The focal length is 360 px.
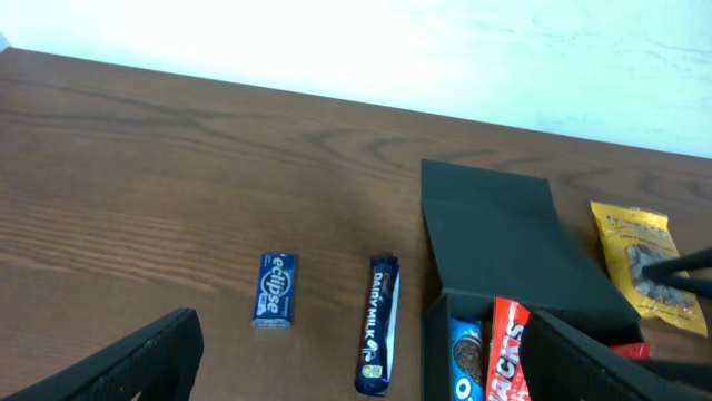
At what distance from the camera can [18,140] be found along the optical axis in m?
0.480

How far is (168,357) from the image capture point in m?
0.081

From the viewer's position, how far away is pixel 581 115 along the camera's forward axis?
0.620 metres

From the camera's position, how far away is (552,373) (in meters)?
0.080

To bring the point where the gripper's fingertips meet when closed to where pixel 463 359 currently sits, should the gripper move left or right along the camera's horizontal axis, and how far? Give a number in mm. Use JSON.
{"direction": "right", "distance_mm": 101}

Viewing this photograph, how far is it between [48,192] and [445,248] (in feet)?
1.599

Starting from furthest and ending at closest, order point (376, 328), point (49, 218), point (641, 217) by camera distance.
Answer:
point (641, 217) > point (49, 218) > point (376, 328)

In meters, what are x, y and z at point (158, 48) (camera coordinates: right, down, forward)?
(-0.321, -0.245, 0.574)

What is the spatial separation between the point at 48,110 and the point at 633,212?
2.810 feet

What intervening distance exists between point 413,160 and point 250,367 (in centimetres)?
35.0

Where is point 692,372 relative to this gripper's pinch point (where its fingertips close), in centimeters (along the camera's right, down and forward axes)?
(20.0, 6.8, 11.8)

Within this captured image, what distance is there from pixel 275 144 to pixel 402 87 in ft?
0.756

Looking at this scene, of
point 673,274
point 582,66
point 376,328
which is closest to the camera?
point 673,274

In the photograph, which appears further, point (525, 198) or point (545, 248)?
point (525, 198)

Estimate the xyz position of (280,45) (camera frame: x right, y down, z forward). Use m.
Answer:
(-0.121, -0.242, 0.558)

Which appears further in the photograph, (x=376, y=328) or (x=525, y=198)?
(x=525, y=198)

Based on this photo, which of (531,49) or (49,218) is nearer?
(49,218)

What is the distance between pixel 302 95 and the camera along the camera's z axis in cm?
60.1

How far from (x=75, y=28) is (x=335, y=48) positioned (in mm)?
408

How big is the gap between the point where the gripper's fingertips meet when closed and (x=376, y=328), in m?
0.293

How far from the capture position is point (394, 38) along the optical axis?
541 millimetres

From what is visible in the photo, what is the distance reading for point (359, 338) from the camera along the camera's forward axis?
0.389 meters

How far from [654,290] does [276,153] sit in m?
0.518

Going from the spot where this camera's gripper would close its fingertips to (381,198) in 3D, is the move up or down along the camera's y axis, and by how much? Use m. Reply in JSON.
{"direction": "up", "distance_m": 0.037}

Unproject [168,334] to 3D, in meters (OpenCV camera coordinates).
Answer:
(-0.043, 0.030, 0.081)

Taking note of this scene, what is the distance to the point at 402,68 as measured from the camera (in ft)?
1.887

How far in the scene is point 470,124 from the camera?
611 millimetres
